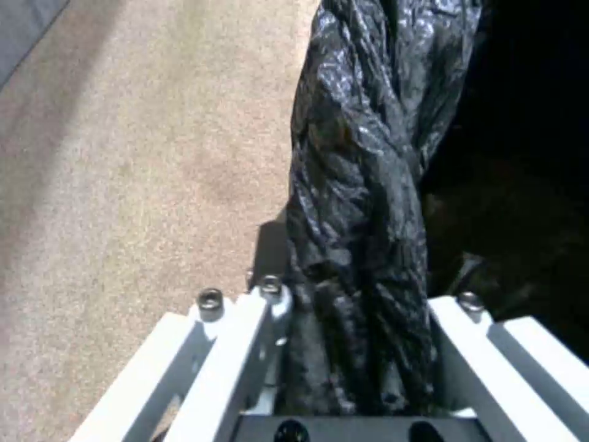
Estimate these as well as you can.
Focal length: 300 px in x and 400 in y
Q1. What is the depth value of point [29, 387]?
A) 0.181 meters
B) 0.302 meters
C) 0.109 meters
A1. B)

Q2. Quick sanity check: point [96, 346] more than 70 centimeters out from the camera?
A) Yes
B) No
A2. B)

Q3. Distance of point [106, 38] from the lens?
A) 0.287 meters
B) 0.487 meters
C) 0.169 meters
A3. B)

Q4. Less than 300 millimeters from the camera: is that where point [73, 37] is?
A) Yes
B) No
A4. B)

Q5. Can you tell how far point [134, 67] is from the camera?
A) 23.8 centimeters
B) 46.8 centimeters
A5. B)

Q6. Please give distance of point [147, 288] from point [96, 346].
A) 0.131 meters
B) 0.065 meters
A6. B)

